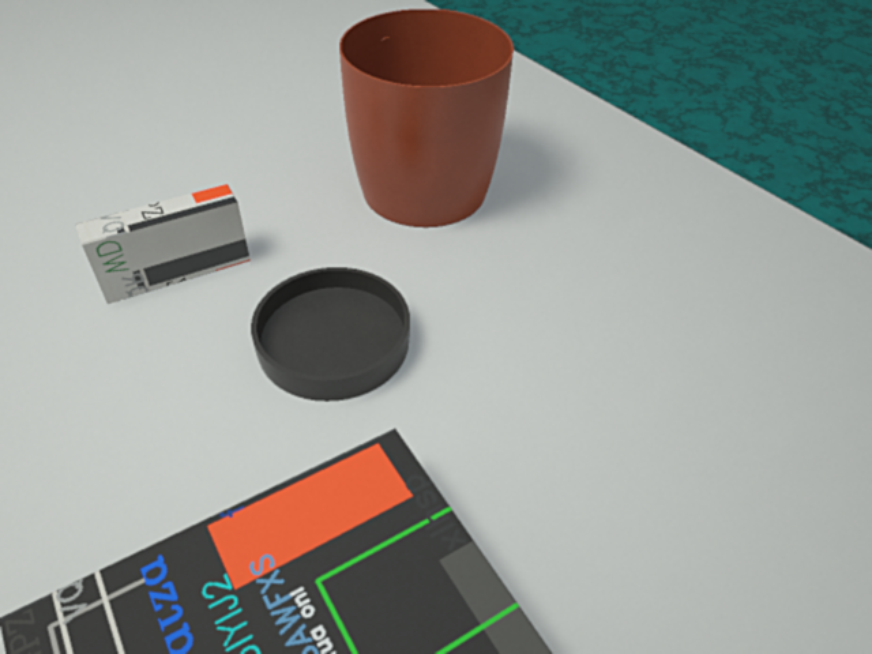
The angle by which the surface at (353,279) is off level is 88 degrees.
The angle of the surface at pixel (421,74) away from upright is 3 degrees.
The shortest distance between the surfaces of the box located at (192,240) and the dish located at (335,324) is 41 mm.
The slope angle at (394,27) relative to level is 90 degrees.
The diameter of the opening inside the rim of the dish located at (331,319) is 72 mm.
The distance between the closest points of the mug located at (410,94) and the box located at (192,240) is 74 mm.
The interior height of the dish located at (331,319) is 12 mm.
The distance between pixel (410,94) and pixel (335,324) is 121 mm.
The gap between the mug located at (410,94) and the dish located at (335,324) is 58 mm.
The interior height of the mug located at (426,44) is 86 mm.
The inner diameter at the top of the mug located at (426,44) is 91 mm.
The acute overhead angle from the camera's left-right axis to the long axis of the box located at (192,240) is 28 degrees.
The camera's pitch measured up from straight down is 44 degrees.
